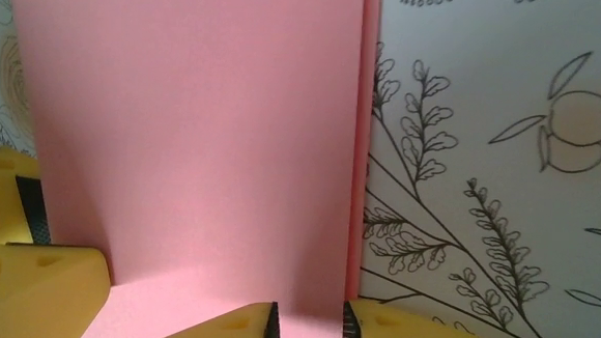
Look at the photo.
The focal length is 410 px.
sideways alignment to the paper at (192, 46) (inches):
1 to the left
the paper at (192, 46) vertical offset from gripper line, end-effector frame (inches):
2 up
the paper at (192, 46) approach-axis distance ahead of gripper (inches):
1
